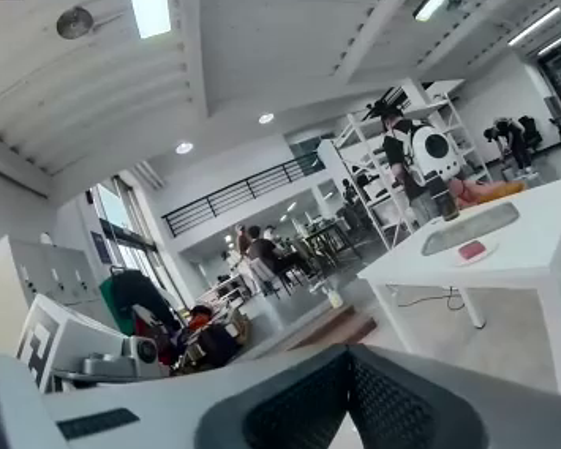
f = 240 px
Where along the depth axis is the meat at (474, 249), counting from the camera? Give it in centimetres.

48.1 centimetres

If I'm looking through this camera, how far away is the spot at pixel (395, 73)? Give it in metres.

3.402 metres

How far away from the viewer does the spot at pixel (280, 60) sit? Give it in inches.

98.4 inches

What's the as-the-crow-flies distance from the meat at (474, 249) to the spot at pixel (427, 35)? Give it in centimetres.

406.4 centimetres

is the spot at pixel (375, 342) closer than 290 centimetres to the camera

yes

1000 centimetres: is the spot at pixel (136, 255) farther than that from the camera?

no

